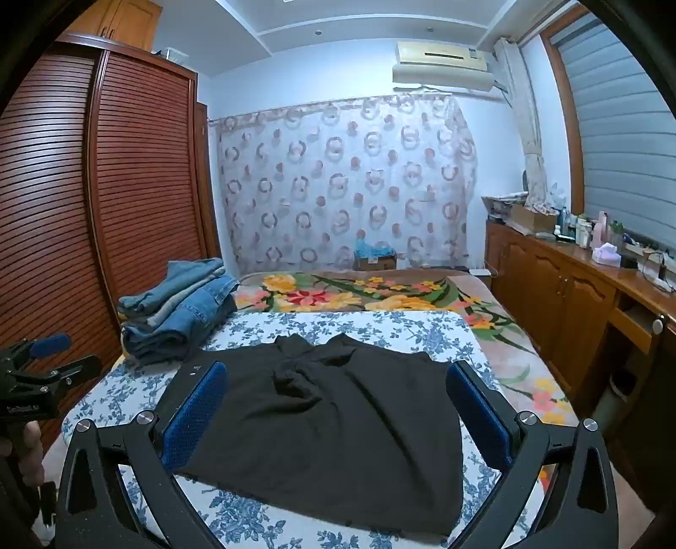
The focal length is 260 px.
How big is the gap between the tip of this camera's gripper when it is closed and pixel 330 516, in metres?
0.115

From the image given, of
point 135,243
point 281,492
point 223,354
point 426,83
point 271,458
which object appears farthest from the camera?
point 426,83

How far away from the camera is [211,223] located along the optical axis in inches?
85.31

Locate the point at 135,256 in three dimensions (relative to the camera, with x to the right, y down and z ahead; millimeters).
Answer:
(-829, -145, 885)

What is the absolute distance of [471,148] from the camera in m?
1.728

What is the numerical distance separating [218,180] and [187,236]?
1.215m

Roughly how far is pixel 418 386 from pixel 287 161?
2.178 meters

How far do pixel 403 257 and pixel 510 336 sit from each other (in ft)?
4.660

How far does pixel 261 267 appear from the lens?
7.757ft

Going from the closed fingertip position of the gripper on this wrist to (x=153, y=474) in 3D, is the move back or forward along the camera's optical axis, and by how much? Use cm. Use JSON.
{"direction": "back", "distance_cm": 8.8}

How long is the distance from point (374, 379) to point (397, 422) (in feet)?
0.209

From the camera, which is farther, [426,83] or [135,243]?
[426,83]

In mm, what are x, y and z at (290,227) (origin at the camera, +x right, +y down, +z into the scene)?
(-368, -542, 2194)

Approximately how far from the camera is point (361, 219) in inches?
82.03

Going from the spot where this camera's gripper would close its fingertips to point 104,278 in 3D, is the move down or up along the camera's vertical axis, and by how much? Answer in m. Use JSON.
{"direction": "up", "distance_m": 0.084}

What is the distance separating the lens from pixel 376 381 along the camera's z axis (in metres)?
0.257

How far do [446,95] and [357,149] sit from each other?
931 millimetres

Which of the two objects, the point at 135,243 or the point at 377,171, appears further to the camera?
the point at 377,171

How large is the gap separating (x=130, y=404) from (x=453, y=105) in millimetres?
2502

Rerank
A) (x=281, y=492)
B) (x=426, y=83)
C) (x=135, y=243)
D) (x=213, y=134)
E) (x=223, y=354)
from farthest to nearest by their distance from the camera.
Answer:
(x=213, y=134)
(x=426, y=83)
(x=135, y=243)
(x=223, y=354)
(x=281, y=492)

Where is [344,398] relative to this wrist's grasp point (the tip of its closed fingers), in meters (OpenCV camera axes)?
(0.009, 0.066, 0.113)

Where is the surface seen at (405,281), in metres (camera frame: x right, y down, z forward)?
(0.375, -0.055, 1.362)

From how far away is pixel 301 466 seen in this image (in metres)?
0.175

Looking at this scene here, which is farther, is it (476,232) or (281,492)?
(476,232)

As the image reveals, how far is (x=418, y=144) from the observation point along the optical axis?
180.7cm

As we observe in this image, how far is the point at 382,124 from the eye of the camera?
1.801 meters

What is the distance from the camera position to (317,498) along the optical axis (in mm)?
148
